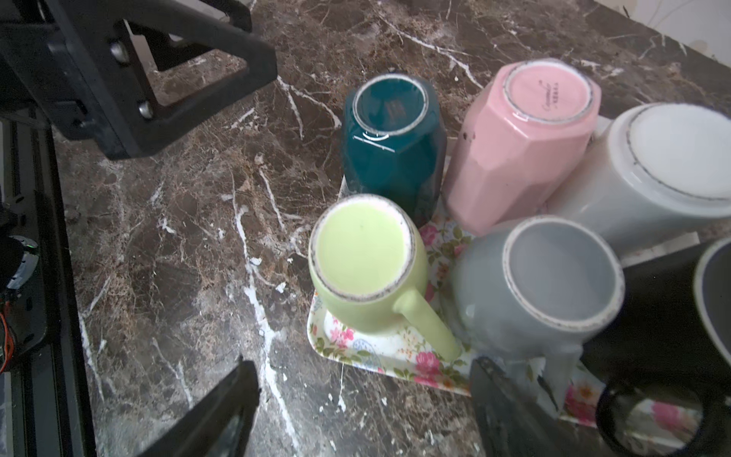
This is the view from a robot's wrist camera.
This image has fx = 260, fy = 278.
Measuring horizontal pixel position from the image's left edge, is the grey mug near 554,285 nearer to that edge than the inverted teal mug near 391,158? No
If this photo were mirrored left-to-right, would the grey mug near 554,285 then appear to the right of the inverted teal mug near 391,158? No
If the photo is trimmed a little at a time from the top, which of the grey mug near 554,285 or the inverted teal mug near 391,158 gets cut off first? The inverted teal mug
